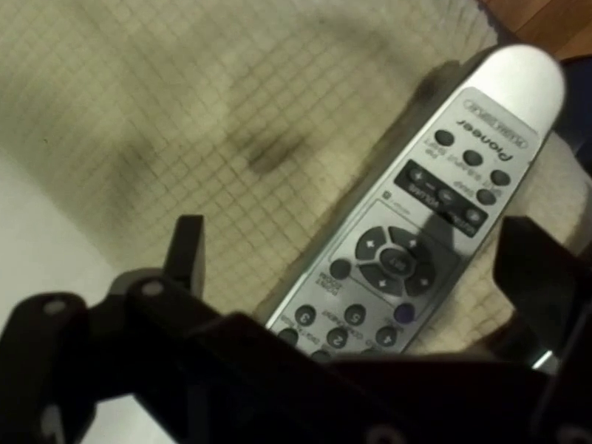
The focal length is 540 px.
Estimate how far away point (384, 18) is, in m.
0.213
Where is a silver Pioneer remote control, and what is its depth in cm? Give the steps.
Position in the image: (418, 222)
Edges: (381, 170), (478, 249)
Apparent size = √((478 - 381)² + (249 - 170)²) = 125 px
True size ≈ 4.3 cm
Depth = focal length · true size / apparent size = 540 · 4.3 / 125 = 18.6 cm
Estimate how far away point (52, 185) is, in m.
0.255
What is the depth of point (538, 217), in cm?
21.6
